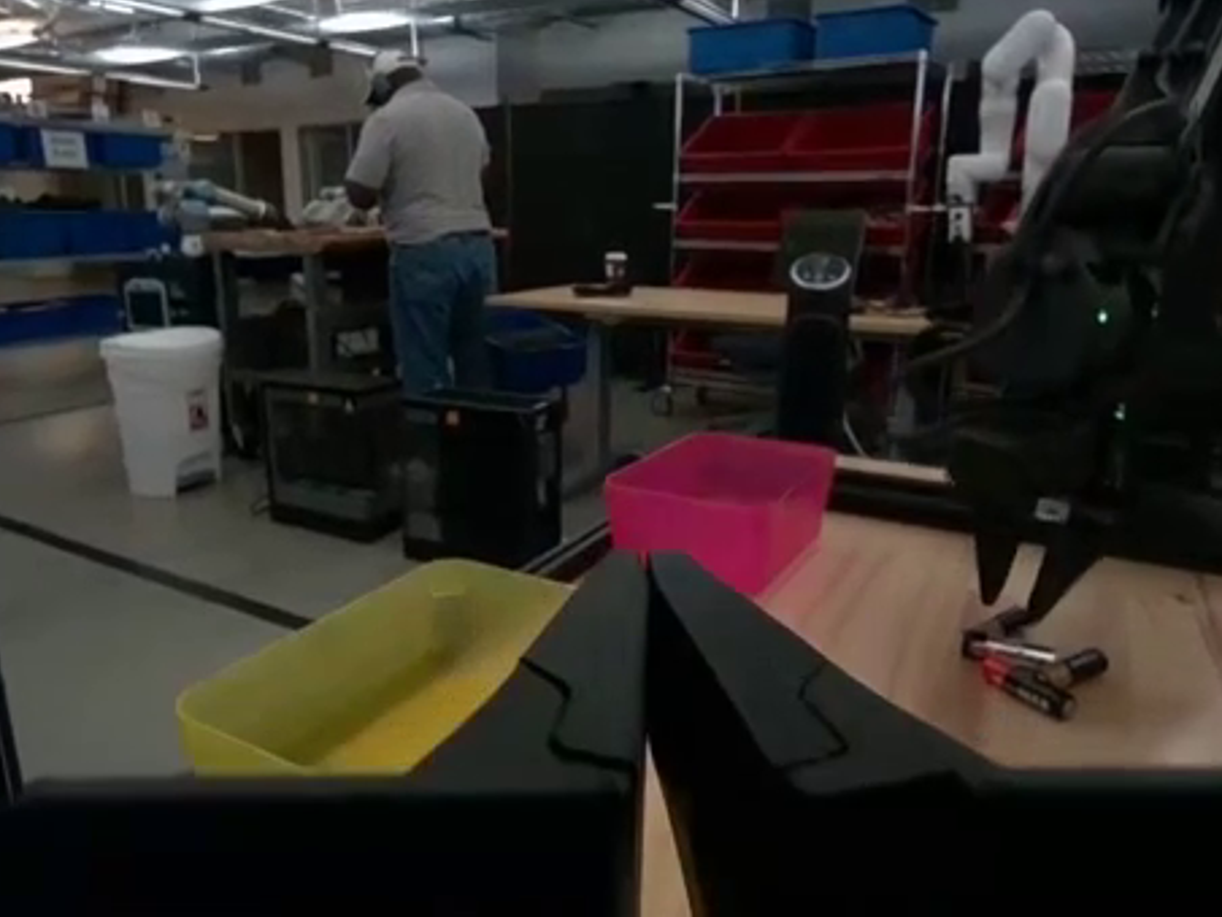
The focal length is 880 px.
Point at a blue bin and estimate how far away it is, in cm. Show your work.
Position in the image: (769, 41)
Endpoints: (691, 52), (812, 38)
Apparent size = sqrt((812 - 691)^2 + (52 - 38)^2) = 122 px
Physical size ≈ 52.2 cm
Distance from the camera = focal length * physical size / apparent size = 880 * 52.2 / 122 = 376.5 cm
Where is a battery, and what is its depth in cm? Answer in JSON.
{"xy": [1082, 669], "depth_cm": 48.1}
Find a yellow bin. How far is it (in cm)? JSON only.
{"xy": [355, 696], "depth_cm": 43.0}
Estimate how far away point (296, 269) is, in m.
3.810
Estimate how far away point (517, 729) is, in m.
0.063
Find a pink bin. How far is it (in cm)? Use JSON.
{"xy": [728, 520], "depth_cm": 58.3}
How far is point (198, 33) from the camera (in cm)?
524.5
